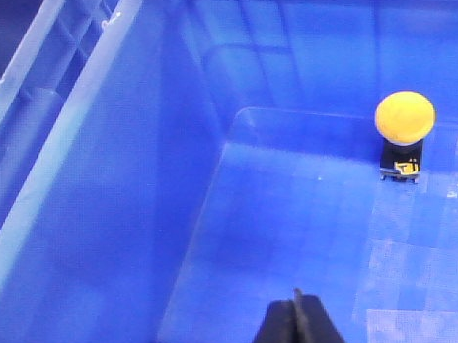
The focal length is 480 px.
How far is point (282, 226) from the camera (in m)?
0.389
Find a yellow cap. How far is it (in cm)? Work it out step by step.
Location: (406, 114)
Opposite edges: (378, 130), (432, 103)
Size in the image = √((432 - 378)² + (130 - 103)²) = 60 px
Real size ≈ 3.9 cm
Depth = focal length × real size / size in the image = 480 × 3.9 / 60 = 31.2 cm
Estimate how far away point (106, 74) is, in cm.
27.2
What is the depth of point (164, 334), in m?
0.364
